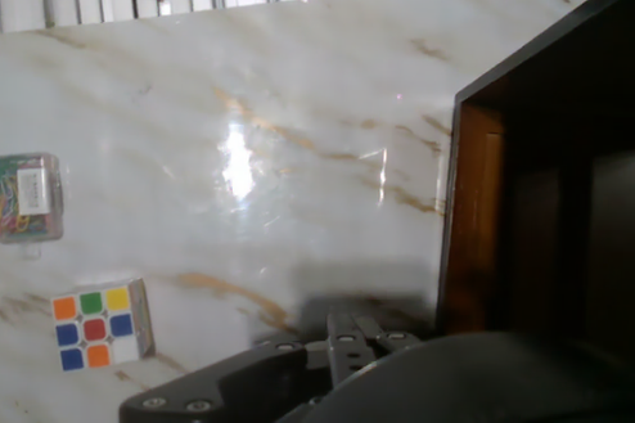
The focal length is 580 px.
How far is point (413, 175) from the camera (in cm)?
46.6
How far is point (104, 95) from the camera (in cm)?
47.3
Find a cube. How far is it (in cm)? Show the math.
Pixel: (104, 334)
Edges: (55, 332), (149, 318)
Span in pixels = sqrt((149 - 55)^2 + (332 - 318)^2) = 95 px
Physical span: about 6.9 cm
Distance = focal length * physical span / span in pixels = 580 * 6.9 / 95 = 42.1 cm
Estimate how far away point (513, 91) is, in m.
0.400
